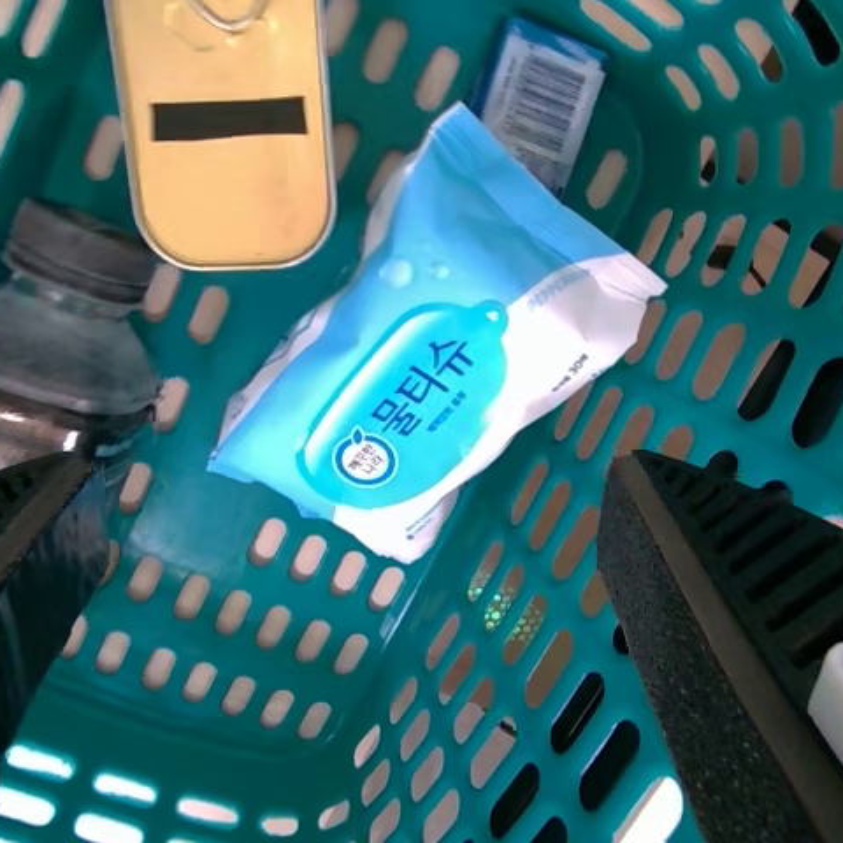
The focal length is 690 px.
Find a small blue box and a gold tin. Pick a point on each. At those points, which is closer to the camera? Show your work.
Small blue box: pixel (536, 106), depth: about 21.7 cm
Gold tin: pixel (229, 141), depth: about 18.9 cm
Depths: 18.9 < 21.7
Closer to the camera: gold tin
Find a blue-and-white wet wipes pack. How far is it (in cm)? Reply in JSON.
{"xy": [425, 352], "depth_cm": 19.2}
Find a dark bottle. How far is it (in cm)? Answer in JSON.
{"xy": [43, 352], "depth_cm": 19.1}
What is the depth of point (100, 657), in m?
0.280
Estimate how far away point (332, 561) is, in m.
0.280
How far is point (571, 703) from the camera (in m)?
0.185
